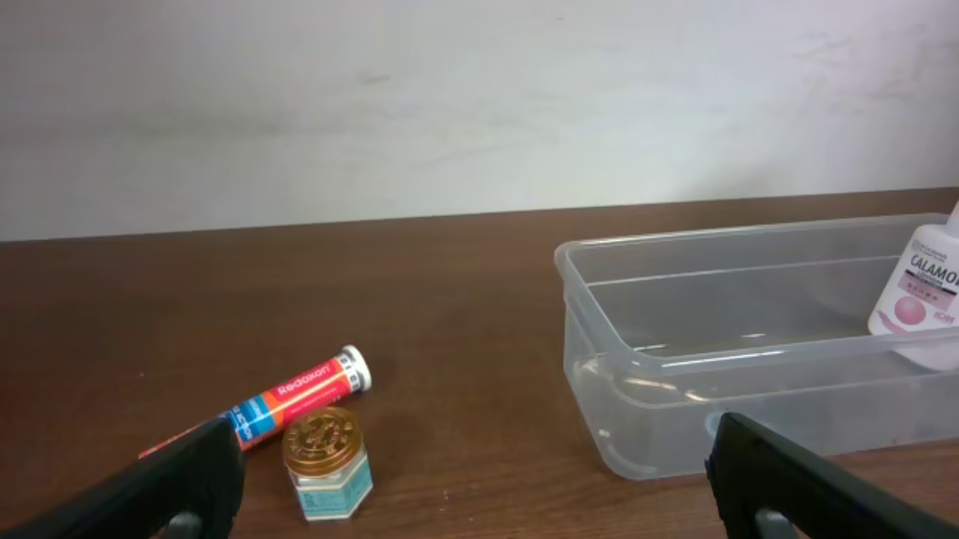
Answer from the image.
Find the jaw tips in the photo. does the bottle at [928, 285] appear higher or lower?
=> higher
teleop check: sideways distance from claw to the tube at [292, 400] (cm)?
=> left by 12.0cm
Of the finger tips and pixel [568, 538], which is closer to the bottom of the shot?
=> pixel [568, 538]
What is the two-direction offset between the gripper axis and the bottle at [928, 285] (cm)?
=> right by 31.0cm and down by 8.4cm
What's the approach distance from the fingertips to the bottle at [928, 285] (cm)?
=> 22.6cm
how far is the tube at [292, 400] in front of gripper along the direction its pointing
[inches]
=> 6.7in
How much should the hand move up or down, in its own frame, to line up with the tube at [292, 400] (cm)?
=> down by 13.8cm
